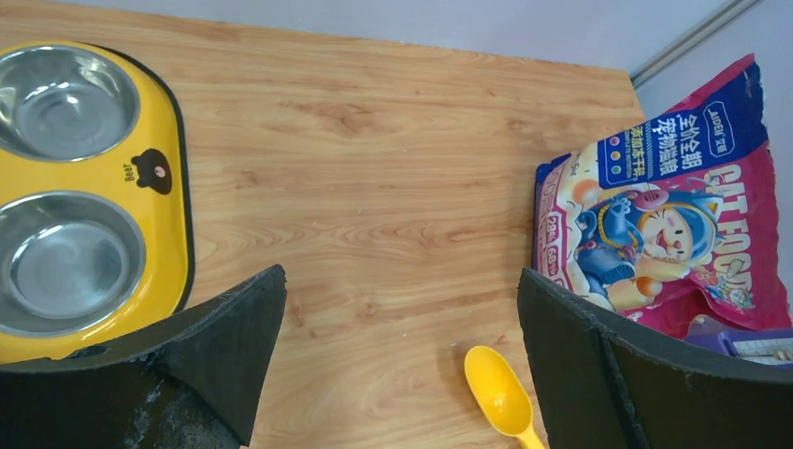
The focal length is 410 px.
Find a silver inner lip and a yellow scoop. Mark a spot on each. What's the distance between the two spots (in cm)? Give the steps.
Silver inner lip: at (70, 105), depth: about 43.4 cm
Yellow scoop: at (497, 388), depth: about 51.8 cm
Gap in the image plane: about 58.9 cm
Depth gap = 51.8 - 43.4 = 8.4 cm
Distance = sqrt(gap in the image plane^2 + depth gap^2) = sqrt(58.9^2 + 8.4^2) = 59.5 cm
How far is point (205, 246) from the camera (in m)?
0.468
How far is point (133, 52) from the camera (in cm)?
50.7
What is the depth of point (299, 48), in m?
0.601
